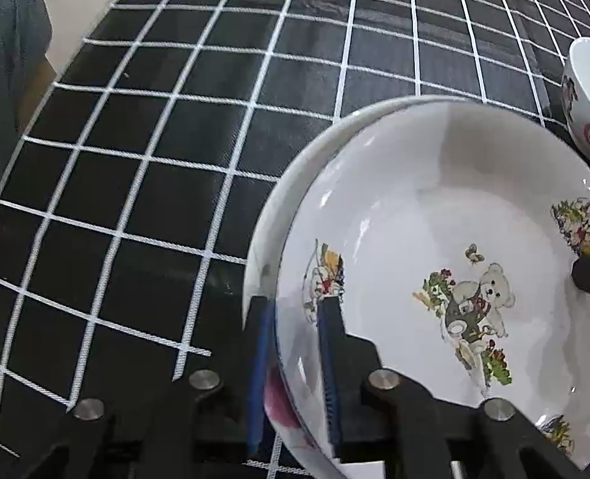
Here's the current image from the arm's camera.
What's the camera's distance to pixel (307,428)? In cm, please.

10.2 cm

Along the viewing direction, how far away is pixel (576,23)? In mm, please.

277 mm

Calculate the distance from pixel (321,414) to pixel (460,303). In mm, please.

76 mm

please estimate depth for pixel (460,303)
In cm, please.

14.4 cm

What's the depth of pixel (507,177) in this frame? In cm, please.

15.7 cm

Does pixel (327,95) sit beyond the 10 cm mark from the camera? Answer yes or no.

yes

